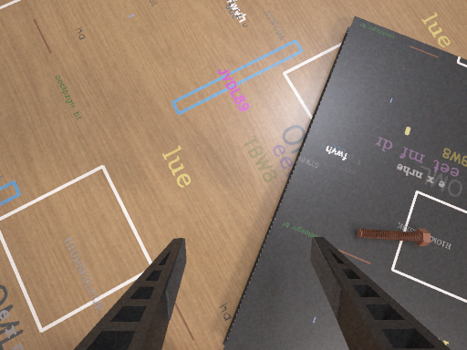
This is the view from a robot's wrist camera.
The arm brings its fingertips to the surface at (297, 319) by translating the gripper 3 cm right, 6 cm down and 2 cm forward.
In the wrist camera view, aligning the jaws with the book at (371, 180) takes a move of 8 cm right and 2 cm up.
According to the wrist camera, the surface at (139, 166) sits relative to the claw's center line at 2 cm up.
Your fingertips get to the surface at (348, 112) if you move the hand 7 cm right, 6 cm up and 8 cm forward.
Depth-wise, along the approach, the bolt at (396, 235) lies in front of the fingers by 4 cm.
